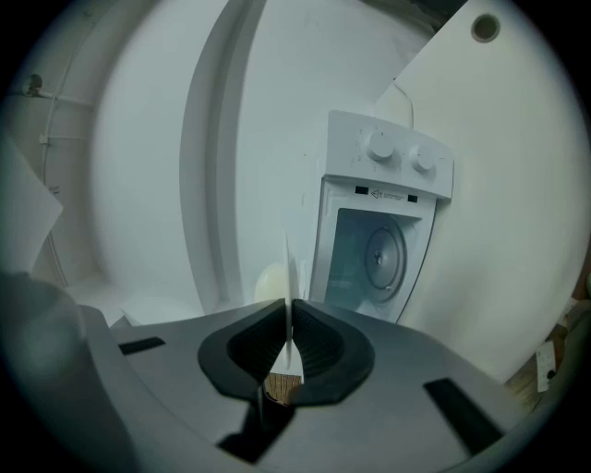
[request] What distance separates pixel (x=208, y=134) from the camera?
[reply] Around 0.487 m.
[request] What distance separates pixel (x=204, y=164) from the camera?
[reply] Around 0.518 m.
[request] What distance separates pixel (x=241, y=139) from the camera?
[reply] Around 0.493 m.
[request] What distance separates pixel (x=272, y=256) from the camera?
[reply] Around 0.622 m.
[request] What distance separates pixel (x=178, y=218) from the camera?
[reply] Around 0.434 m.
